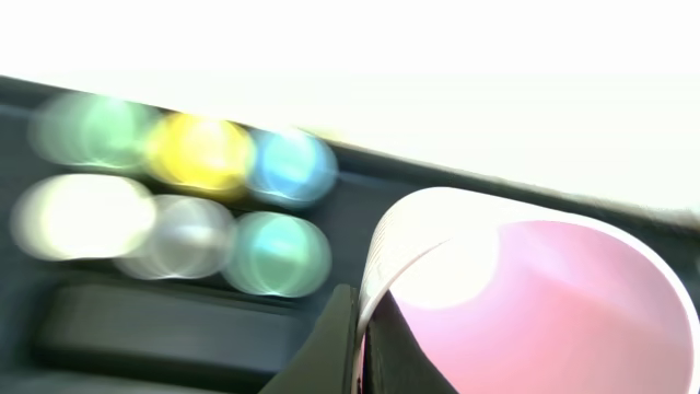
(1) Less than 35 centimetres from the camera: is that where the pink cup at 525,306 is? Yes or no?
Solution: yes
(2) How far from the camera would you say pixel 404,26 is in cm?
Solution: 34.6 centimetres
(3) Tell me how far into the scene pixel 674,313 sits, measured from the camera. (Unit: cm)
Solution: 9.9 centimetres
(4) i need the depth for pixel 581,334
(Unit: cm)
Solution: 12.1 centimetres
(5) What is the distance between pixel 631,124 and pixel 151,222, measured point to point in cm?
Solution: 51.6 centimetres
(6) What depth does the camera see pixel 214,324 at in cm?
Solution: 35.6 centimetres
